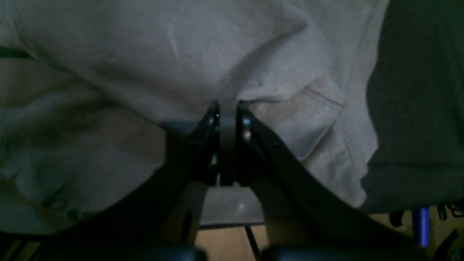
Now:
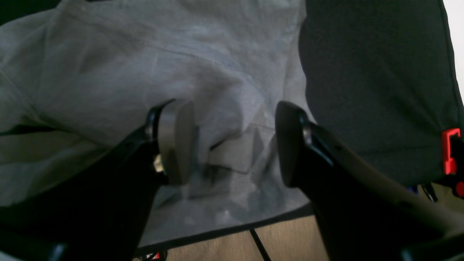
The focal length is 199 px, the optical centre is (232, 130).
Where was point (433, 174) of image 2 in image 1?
[457, 195]
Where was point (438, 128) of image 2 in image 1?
out of view
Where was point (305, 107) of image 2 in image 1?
[360, 99]
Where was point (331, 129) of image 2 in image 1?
[380, 131]
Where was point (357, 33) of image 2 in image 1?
[446, 18]
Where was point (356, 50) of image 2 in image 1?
[438, 39]
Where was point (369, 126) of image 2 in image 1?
[419, 135]
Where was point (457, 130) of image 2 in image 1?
out of view
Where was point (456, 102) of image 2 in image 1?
out of view
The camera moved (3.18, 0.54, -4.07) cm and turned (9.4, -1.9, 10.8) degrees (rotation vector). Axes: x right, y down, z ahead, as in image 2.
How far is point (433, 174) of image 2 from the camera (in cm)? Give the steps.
In image 1: (457, 195)
Lens distortion: too large to triangulate
Depth by eye ≈ 24.5 cm
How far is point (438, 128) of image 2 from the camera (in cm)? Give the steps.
In image 1: out of view, so can't triangulate
Depth by eye ≈ 24.3 cm
